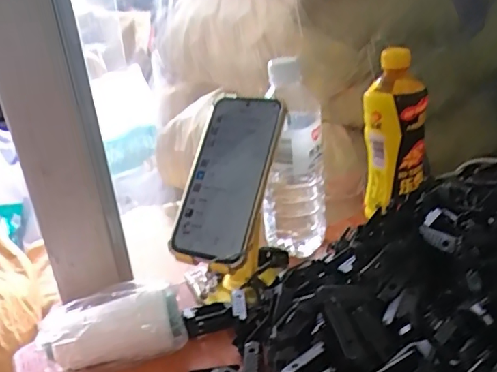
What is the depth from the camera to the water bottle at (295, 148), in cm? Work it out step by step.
Opposite edges: (295, 57), (294, 256)
Physical size parallel to the image plane ≈ 21.3 cm
Size in the image = √((295 - 294)² + (256 - 57)²) = 199 px
Focal length ≈ 530 px
Distance = focal length · physical size / size in the image = 530 · 21.3 / 199 = 56.7 cm
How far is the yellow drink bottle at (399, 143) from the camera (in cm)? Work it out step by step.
Opposite edges: (385, 48), (384, 211)
Physical size parallel to the image plane ≈ 19.0 cm
Size in the image = √((385 - 384)² + (211 - 48)²) = 163 px
Distance = focal length · physical size / size in the image = 530 · 19.0 / 163 = 61.8 cm
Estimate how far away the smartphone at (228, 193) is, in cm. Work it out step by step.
Opposite edges: (253, 98), (205, 262)
Physical size parallel to the image plane ≈ 16.4 cm
Size in the image = √((253 - 205)² + (262 - 98)²) = 171 px
Distance = focal length · physical size / size in the image = 530 · 16.4 / 171 = 50.8 cm
